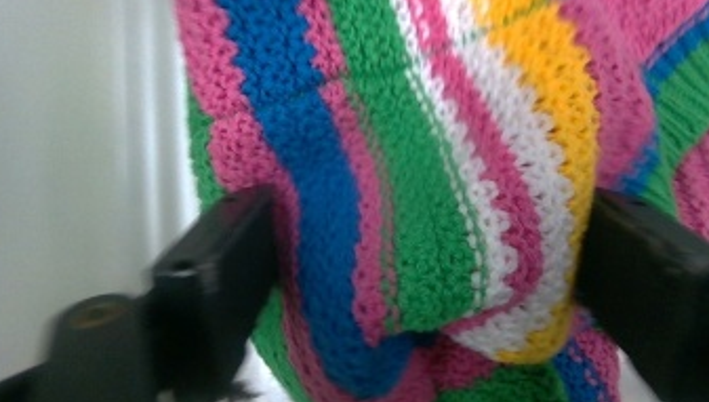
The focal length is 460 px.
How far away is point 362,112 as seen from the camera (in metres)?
0.087

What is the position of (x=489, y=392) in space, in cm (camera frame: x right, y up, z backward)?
(2.7, -3.9, -9.1)

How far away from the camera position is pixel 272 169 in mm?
91

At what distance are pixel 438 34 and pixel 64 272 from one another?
12.8 cm

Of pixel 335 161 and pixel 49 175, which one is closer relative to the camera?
pixel 335 161

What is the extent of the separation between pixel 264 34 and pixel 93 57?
7.8cm

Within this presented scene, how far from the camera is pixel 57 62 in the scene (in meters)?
0.131

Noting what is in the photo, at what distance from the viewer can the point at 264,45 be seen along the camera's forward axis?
0.285ft

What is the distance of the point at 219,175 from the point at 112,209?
6.9 centimetres

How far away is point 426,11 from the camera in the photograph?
84mm

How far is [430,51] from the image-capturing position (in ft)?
0.276

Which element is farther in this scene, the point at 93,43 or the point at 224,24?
the point at 93,43

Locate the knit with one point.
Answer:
(430, 154)

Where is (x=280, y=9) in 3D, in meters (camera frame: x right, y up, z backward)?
(-0.014, 0.036, -0.087)

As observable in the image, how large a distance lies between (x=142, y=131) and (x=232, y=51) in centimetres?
7.5

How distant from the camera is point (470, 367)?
0.091 metres

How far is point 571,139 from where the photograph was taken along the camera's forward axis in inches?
3.04
